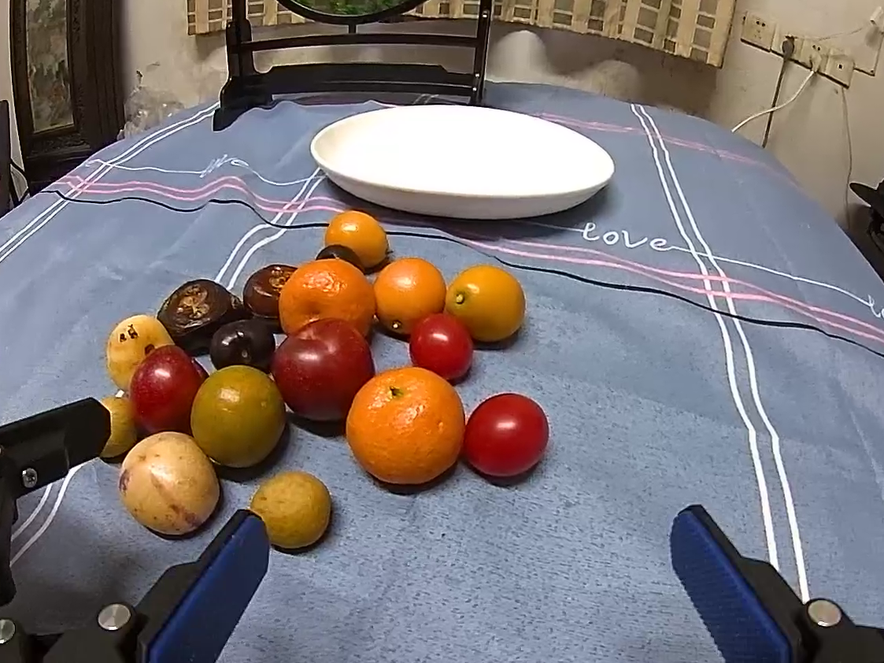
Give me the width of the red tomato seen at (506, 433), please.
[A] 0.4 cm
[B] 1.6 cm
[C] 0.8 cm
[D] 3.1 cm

[D]

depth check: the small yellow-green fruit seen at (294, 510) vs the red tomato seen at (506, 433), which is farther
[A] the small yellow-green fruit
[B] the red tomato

[B]

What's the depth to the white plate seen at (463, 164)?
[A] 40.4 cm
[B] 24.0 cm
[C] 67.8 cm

[A]

